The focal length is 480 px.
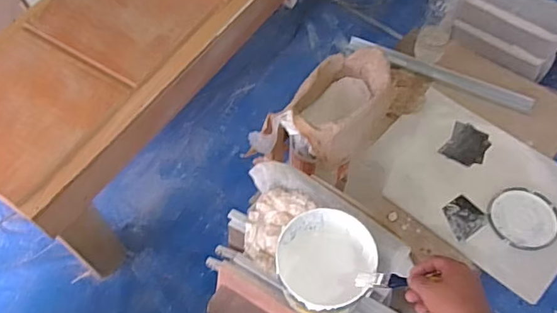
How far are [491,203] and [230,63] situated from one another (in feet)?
4.167

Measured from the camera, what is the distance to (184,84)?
1.497m

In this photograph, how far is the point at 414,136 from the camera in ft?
4.819

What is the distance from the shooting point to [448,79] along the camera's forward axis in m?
1.637

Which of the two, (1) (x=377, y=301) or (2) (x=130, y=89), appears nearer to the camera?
(1) (x=377, y=301)

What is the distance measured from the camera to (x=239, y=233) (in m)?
1.118

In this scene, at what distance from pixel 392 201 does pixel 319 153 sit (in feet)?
0.977

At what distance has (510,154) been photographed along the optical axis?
4.682ft

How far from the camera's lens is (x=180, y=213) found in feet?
6.196

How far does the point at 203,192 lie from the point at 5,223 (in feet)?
2.634

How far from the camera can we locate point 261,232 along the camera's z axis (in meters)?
1.068

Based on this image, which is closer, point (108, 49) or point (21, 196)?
point (21, 196)

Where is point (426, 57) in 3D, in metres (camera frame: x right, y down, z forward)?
(0.489, -0.329, 1.648)

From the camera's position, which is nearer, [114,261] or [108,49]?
[108,49]

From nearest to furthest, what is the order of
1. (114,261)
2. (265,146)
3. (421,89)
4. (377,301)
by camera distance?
(377,301) < (265,146) < (421,89) < (114,261)

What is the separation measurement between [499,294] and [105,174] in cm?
136.9

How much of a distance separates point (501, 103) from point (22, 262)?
5.842 feet

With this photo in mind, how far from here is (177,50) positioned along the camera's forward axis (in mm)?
1480

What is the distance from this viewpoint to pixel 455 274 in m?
0.642

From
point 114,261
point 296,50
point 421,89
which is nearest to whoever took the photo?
point 421,89

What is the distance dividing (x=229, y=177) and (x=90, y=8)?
836 mm

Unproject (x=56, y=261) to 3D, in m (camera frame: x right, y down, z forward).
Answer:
(-0.836, 0.393, 1.749)

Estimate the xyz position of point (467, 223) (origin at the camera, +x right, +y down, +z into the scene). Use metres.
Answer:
(0.502, 0.178, 1.313)
